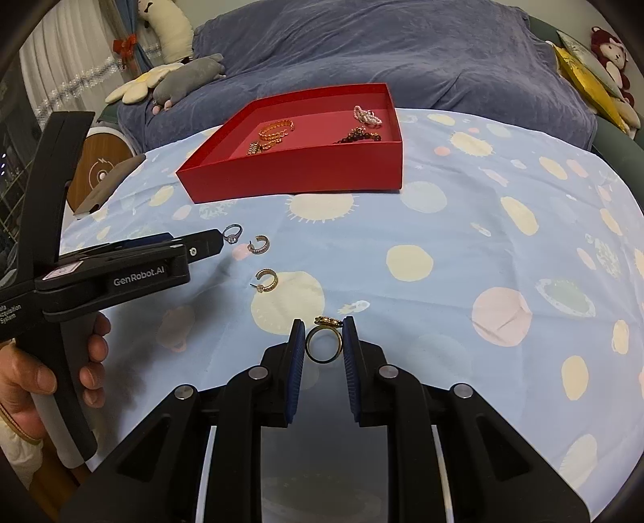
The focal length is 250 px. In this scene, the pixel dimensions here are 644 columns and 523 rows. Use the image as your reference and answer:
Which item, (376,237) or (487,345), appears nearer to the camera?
(487,345)

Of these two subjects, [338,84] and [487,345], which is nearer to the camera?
[487,345]

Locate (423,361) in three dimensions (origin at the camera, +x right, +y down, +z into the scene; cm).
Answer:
(5.9, 5.8, 12.7)

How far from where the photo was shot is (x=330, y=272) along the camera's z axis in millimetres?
176

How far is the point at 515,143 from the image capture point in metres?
0.257

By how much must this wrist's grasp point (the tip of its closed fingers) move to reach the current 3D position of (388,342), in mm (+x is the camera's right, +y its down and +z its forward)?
(38, 12, 9)

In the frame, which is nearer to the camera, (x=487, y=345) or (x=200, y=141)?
(x=487, y=345)

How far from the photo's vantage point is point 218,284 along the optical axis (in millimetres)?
186

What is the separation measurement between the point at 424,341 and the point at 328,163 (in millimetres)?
160

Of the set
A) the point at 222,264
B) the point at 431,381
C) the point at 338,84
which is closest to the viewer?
the point at 431,381

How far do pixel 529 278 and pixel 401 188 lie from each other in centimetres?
14.2

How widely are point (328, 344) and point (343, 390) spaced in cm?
3.0

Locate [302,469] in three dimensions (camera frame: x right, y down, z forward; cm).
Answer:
(-1.1, 11.3, 9.9)

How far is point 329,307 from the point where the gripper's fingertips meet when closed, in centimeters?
3.1

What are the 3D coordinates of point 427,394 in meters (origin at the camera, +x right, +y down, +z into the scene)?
(0.035, 0.044, 0.068)

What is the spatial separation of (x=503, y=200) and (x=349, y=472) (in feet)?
0.837

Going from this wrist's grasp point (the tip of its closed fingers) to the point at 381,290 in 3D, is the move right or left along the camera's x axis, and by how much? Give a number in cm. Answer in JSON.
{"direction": "right", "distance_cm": 3.8}

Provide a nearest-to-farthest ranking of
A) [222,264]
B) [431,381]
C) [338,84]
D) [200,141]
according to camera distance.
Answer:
[431,381] → [222,264] → [200,141] → [338,84]

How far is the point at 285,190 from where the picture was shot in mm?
236

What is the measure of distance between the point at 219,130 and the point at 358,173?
0.228 meters

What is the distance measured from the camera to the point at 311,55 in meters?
0.842

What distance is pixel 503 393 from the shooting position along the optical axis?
10.2 cm

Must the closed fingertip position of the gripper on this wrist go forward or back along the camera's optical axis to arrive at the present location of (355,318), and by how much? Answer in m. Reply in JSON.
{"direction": "forward", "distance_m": 0.023}

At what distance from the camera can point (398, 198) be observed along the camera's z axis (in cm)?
21.3

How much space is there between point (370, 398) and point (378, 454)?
6.8cm

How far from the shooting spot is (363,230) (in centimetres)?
19.6

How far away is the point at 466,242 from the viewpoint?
17.2 cm
